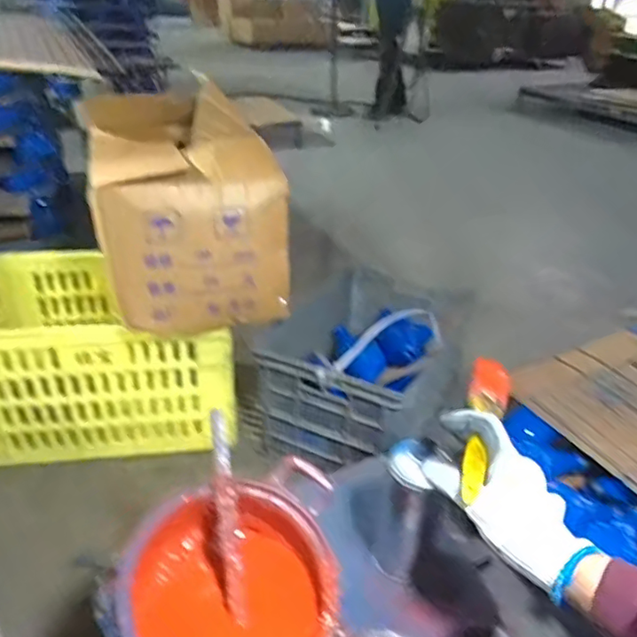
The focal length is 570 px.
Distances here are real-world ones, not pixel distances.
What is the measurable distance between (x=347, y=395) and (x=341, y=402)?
0.02m

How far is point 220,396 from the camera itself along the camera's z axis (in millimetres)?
1162

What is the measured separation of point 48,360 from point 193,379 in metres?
0.27

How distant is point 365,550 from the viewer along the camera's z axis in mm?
669

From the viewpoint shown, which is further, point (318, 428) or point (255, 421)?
point (255, 421)

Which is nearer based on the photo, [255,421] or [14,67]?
[255,421]

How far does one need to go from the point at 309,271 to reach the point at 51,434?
146.4 centimetres

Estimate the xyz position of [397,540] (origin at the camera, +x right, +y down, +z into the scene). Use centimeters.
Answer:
(9.2, 25.6, 65.4)

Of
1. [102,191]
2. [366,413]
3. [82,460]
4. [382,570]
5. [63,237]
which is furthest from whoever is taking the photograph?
[63,237]

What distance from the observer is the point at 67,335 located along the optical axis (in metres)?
1.01

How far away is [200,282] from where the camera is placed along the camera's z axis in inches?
38.02

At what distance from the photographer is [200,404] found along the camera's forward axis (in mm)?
1160

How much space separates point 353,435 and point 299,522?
0.46 metres

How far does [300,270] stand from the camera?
2453 mm

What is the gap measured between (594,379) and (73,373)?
1.01 metres

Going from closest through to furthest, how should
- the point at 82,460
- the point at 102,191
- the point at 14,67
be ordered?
the point at 102,191 < the point at 82,460 < the point at 14,67

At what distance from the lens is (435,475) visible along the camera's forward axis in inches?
19.57

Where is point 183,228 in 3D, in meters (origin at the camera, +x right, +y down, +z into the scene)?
(-0.217, -0.144, 0.910)

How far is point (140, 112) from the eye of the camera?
136.8 cm

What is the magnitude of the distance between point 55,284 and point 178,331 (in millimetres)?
499

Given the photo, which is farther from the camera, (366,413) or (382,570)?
(366,413)

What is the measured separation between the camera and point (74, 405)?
3.644 feet

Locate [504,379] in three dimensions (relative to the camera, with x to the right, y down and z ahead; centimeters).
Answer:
(19.1, 6.2, 58.2)
